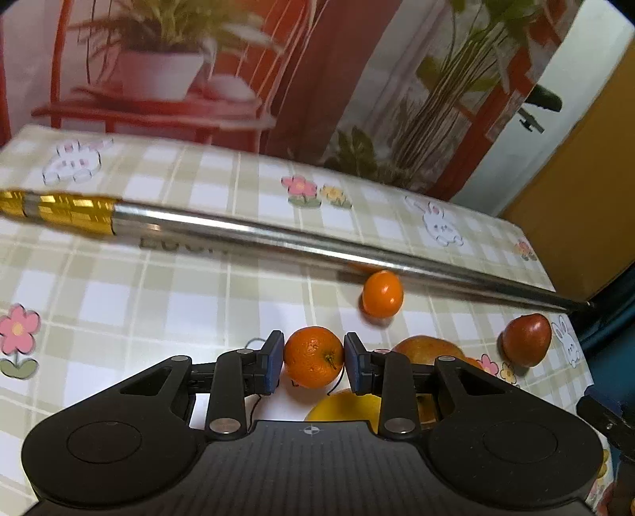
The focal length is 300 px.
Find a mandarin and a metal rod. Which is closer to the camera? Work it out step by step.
Mandarin: at (314, 357), depth ≈ 13.8 cm
Metal rod: at (278, 234), depth ≈ 22.7 cm
Compare the depths: 13.8 < 22.7
Answer: mandarin
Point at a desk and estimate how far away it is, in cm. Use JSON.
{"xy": [119, 302], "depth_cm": 17.2}
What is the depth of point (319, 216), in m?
0.300
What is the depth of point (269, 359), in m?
0.111
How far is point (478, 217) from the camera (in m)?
0.461
